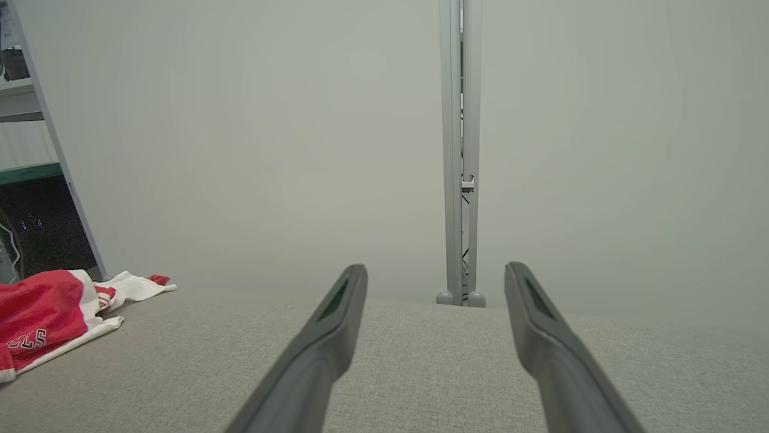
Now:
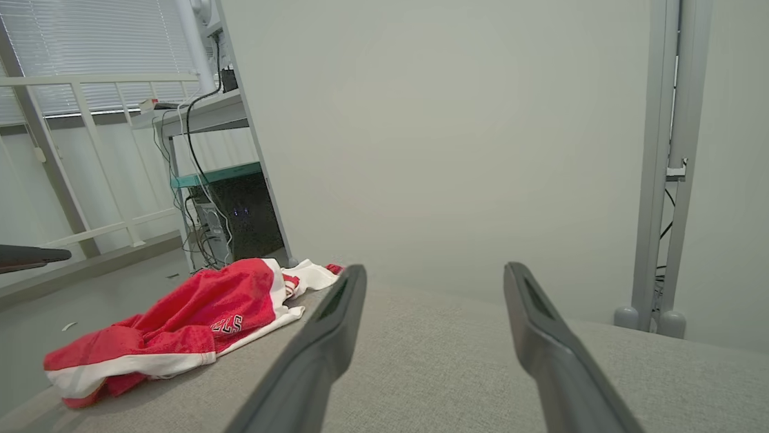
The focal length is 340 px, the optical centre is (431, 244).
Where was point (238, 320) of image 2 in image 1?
[41, 334]
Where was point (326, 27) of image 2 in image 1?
[146, 25]
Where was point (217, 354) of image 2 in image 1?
[17, 371]
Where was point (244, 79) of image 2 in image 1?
[38, 69]
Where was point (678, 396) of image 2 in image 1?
[443, 338]
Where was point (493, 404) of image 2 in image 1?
hidden
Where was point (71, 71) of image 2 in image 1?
out of view
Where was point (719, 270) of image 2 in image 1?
[501, 256]
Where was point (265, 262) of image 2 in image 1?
[73, 273]
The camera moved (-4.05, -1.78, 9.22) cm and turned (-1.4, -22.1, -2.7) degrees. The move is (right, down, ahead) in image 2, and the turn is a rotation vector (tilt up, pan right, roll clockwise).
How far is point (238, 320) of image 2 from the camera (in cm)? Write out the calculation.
In image 1: (41, 334)
Lens distortion: too large to triangulate
Depth by eye ≈ 39.6 cm
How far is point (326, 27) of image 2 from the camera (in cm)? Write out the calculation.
In image 1: (146, 25)
Lens distortion: too large to triangulate
Depth by eye ≈ 70.8 cm
